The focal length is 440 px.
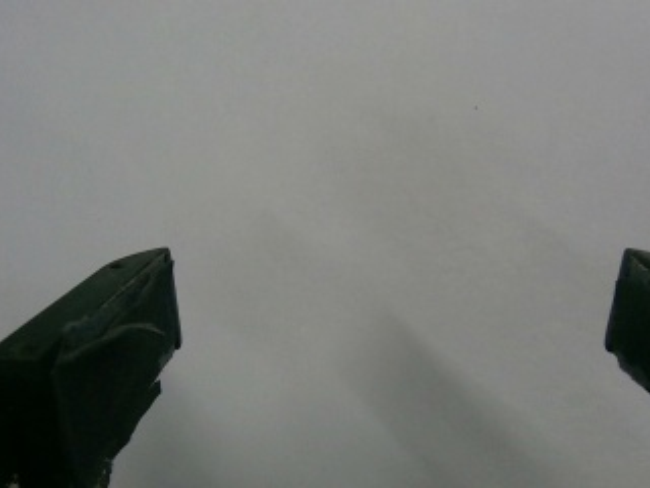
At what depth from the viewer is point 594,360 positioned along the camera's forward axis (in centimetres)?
14.4

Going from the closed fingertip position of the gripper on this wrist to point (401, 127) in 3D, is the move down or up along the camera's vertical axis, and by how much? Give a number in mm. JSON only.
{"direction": "up", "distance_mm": 59}

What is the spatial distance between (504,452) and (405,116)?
0.457ft

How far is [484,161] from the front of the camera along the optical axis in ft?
0.602

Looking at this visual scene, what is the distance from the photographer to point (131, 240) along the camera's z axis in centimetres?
18.1

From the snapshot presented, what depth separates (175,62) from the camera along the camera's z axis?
0.739ft

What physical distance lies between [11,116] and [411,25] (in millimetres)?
201

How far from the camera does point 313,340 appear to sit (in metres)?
0.157

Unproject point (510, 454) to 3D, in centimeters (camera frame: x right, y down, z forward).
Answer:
(5.8, 6.6, 13.5)

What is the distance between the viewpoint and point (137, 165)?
198mm

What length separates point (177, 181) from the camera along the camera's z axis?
0.192 metres

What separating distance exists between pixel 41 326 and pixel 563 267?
0.528 feet

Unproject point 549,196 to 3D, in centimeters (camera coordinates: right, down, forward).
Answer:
(9.1, -1.9, 17.4)

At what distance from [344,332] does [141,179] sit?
111mm

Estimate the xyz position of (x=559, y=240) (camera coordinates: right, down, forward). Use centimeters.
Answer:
(9.0, -0.1, 16.5)

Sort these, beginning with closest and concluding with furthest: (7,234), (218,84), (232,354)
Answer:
(232,354), (7,234), (218,84)

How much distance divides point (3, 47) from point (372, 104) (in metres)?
0.199

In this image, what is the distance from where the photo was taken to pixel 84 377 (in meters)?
0.064

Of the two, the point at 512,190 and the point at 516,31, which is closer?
the point at 512,190

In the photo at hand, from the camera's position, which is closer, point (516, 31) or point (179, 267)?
point (179, 267)

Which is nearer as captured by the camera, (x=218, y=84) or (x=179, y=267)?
(x=179, y=267)

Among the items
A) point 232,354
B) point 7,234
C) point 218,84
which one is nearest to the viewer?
point 232,354

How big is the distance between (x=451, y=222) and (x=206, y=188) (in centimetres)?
10.3

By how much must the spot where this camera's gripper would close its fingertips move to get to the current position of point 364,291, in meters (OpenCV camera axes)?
(0.000, 0.011, 0.051)

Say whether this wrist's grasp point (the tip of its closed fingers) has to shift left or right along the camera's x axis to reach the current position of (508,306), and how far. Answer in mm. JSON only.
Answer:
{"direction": "right", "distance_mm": 51}

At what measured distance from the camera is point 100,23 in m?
0.244

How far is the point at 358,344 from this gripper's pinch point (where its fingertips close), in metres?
0.052
